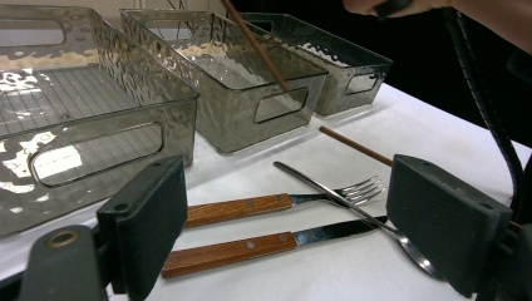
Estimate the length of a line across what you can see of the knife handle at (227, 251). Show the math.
Real span ~ 1.5 cm
Edge pixels: (226, 242), (230, 264)
Apparent span = sqrt((230 - 226)**2 + (264 - 242)**2) = 22 px
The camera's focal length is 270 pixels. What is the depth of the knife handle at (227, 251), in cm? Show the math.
Depth = focal length * real span / apparent span = 270 * 1.5 / 22 = 18.4 cm
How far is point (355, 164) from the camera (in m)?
0.325
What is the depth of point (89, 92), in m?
0.329
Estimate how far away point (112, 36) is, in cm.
32.1
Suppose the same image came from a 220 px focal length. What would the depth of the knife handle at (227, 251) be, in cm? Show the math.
Depth = focal length * real span / apparent span = 220 * 1.5 / 22 = 15.0 cm
